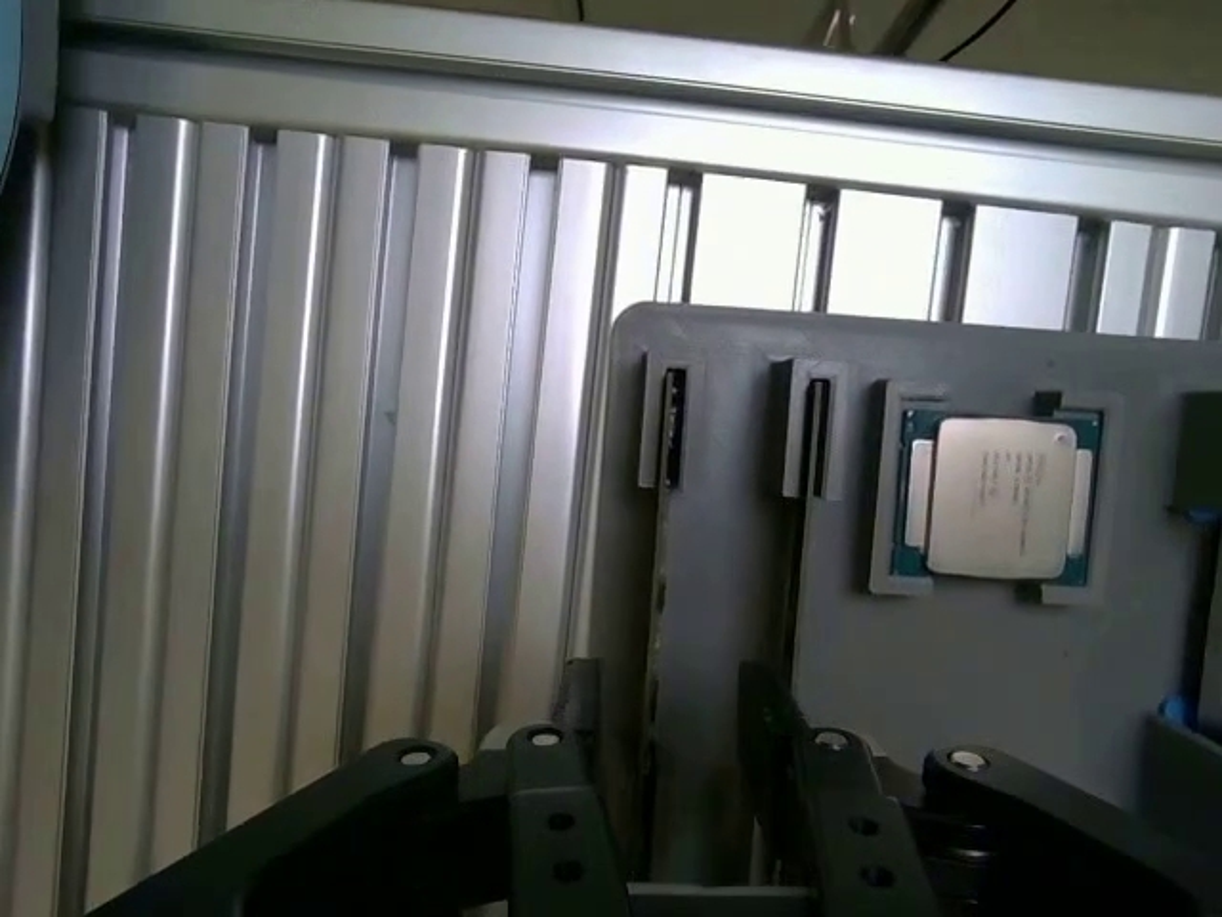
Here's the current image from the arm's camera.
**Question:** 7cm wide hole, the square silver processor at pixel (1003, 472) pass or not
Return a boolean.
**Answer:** True

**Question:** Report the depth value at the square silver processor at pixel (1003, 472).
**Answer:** 19.7cm.

